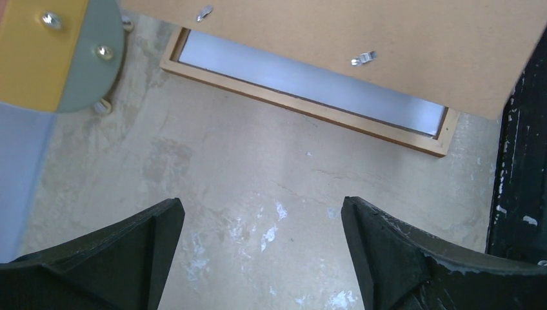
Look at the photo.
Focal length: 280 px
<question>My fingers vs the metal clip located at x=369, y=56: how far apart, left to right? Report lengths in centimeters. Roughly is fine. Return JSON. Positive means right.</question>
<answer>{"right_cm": 9}</answer>
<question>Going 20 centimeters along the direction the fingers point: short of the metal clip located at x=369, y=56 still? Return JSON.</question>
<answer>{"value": false}</answer>
